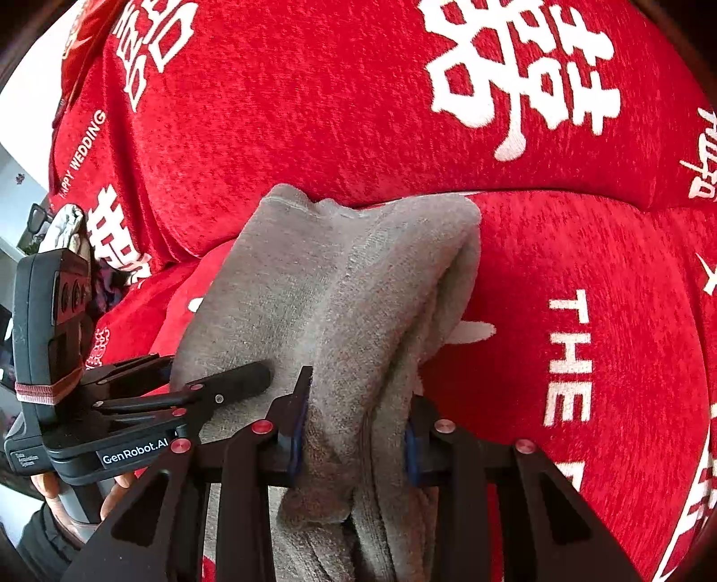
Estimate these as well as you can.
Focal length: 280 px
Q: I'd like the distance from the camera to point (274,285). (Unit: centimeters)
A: 17.9
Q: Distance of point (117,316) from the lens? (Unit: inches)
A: 20.0
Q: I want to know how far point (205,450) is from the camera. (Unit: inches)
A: 2.8
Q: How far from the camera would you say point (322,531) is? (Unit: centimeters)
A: 7.4
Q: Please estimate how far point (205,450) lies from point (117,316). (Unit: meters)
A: 0.695
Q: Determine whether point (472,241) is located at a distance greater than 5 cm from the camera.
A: Yep.
